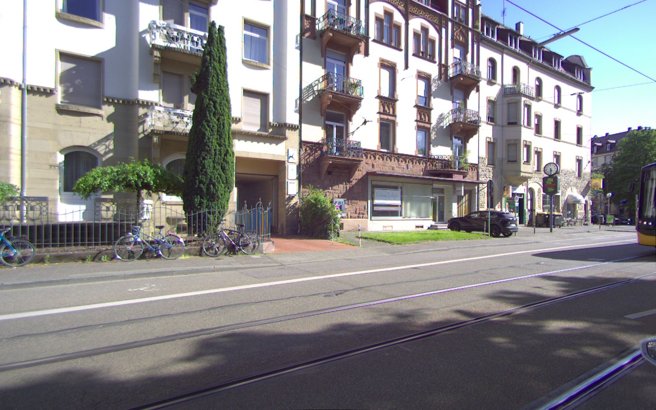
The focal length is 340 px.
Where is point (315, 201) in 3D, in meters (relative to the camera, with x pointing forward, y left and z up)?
(17.11, 0.77, 0.32)

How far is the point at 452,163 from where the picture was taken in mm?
24567

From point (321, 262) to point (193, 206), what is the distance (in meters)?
4.56

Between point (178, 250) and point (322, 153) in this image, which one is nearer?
point (178, 250)

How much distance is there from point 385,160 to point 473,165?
9508 millimetres

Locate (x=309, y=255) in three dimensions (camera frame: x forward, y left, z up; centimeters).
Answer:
(1102, 69, -151)

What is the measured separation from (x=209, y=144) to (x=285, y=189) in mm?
7575

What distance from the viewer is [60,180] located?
44.5ft

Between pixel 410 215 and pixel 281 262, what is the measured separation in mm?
15472

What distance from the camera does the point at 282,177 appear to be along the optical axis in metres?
18.3

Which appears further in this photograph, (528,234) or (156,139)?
(528,234)

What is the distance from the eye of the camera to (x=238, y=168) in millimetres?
17746

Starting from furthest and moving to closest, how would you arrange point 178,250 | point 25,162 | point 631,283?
point 25,162, point 178,250, point 631,283

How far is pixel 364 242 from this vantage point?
14.5 m

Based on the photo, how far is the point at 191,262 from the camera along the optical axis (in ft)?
29.3

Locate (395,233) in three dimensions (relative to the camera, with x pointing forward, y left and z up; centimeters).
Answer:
(1663, -322, -126)

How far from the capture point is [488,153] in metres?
29.0

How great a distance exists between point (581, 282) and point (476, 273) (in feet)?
6.76

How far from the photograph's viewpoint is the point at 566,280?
7.28m

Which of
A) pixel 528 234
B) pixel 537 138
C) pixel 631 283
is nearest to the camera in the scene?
pixel 631 283

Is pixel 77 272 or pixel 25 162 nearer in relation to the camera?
pixel 77 272

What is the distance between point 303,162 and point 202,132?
28.5 feet

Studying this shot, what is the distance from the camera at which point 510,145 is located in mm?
29371
